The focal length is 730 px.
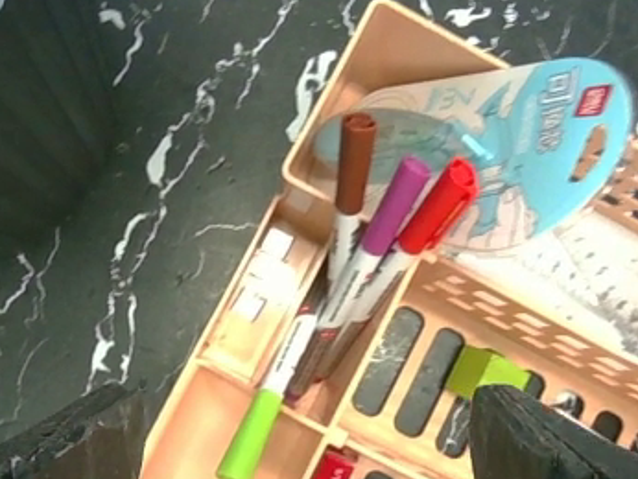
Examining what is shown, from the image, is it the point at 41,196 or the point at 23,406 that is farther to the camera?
the point at 23,406

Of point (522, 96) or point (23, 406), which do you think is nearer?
point (522, 96)

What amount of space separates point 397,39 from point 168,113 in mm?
125

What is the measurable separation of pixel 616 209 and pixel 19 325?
0.991 feet

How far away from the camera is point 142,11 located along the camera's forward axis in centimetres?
38.0

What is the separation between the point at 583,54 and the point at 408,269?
7.70 inches

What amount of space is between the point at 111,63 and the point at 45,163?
117 mm

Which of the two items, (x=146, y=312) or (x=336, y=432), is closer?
(x=336, y=432)

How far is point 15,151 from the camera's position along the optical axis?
24.3 centimetres

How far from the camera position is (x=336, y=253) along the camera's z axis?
11.46 inches

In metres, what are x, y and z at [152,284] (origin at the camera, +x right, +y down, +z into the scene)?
(-0.083, 0.023, 0.360)

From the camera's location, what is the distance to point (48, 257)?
0.358 meters

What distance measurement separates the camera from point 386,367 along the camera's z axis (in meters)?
0.364

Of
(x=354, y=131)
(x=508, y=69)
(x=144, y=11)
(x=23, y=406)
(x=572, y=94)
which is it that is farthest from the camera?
(x=144, y=11)

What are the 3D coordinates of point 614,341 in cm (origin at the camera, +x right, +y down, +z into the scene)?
(15.3, 5.3, 36.9)

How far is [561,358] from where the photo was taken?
350 millimetres

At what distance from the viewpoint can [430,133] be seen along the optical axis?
286mm

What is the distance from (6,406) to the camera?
345mm

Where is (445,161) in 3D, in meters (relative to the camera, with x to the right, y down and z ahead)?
(0.049, -0.030, 0.282)

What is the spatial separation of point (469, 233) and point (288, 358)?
0.286ft

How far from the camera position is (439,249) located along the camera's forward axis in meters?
0.279

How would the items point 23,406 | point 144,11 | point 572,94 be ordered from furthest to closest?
point 144,11 → point 23,406 → point 572,94

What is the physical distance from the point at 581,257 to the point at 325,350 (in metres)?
0.150
